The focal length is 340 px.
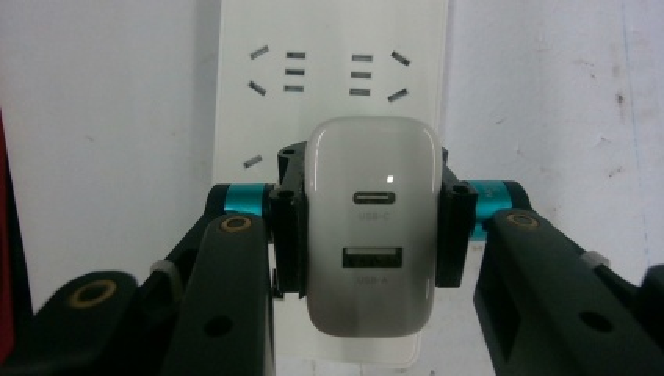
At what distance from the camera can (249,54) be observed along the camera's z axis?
131 millimetres

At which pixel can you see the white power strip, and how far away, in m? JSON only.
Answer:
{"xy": [235, 118], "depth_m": 0.133}

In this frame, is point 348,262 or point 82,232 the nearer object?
point 348,262

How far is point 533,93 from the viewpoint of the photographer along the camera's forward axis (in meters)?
0.151

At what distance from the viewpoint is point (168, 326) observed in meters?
0.062

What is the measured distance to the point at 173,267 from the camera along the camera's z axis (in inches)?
2.86

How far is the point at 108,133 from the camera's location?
0.550 feet

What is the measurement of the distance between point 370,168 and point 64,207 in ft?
0.548

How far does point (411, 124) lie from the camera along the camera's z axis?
93 mm

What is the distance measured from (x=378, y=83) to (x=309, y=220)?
0.208 ft

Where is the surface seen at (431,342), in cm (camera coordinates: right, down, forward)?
(4.7, 7.3, 16.0)

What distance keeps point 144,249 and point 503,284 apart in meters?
0.163

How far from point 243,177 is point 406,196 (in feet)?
0.227

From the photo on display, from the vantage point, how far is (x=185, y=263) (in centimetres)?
7.7

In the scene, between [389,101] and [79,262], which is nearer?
[389,101]

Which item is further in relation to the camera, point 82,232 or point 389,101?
point 82,232

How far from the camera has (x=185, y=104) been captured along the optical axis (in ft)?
0.537

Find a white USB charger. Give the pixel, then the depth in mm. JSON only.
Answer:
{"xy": [370, 227], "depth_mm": 92}

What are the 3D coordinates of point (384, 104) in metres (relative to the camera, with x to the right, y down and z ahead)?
(0.020, -0.031, 0.128)
